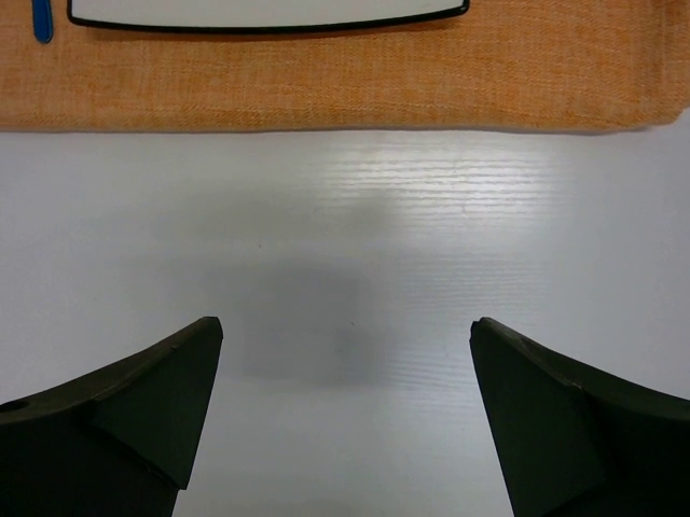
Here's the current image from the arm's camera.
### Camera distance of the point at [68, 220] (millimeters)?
272 mm

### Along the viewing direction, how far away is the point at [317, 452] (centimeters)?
28.7 cm

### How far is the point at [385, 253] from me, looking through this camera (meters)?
0.265 m

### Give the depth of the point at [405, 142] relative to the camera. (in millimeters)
256 mm

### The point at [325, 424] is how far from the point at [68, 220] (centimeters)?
21.5 cm

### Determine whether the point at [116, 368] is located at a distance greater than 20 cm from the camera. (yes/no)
no

